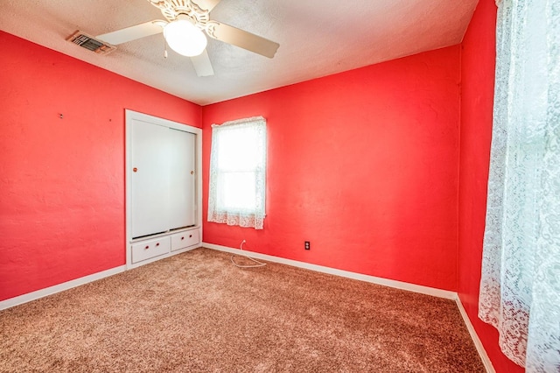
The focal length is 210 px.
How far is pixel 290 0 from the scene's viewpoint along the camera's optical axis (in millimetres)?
1562

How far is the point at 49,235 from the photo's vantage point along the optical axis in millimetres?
2164

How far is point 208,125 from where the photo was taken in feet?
12.1

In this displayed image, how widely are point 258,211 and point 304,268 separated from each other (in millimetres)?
1006

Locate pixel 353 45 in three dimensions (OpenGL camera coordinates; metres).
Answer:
(0.72, 1.37, -2.10)

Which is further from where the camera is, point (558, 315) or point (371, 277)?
point (371, 277)

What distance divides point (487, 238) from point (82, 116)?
367 centimetres

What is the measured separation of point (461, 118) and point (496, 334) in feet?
5.58

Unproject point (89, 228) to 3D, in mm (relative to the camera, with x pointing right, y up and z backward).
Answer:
(-2171, -484, -2447)

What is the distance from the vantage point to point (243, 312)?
1870mm

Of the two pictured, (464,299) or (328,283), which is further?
(328,283)

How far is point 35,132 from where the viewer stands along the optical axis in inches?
82.0

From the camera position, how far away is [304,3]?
159cm

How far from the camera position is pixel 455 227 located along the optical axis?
2.05 m

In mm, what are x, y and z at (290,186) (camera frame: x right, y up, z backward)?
(151, 6, -2959)

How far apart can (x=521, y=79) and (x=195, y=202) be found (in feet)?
12.6

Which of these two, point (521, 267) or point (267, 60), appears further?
point (267, 60)

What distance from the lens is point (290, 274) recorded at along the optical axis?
2645 mm

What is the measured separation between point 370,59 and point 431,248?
2071 mm

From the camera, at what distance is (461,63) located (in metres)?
2.00

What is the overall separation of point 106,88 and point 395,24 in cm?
316

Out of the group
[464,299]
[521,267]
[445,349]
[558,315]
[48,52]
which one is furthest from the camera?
[48,52]

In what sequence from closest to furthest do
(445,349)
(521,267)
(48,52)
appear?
1. (521,267)
2. (445,349)
3. (48,52)
